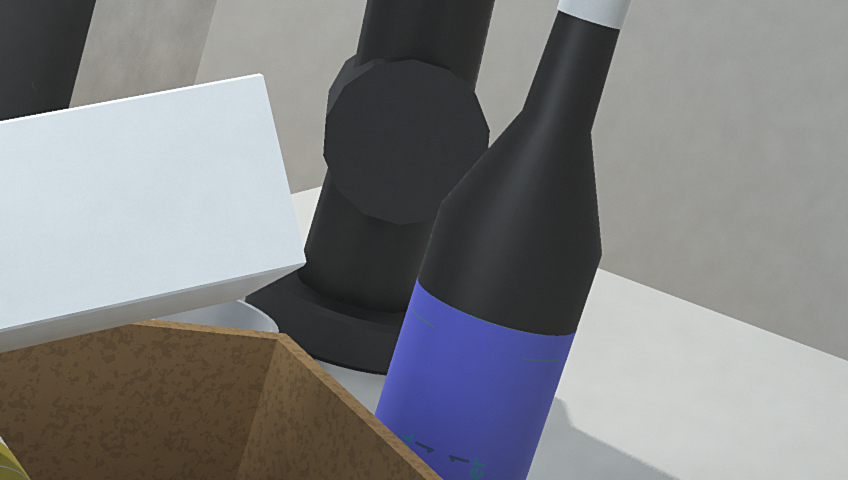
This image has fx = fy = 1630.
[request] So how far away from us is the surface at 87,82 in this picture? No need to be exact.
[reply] I'd say 150 cm.
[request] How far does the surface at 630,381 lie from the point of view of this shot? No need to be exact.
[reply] Somewhere near 124 cm.
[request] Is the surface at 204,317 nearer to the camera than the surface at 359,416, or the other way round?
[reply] The surface at 359,416 is the nearer one.
